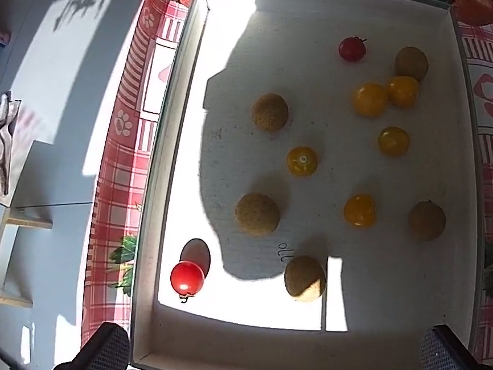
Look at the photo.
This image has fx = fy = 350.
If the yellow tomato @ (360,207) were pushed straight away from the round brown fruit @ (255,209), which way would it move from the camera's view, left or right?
right
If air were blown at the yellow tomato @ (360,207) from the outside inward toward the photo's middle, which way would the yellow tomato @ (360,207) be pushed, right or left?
left
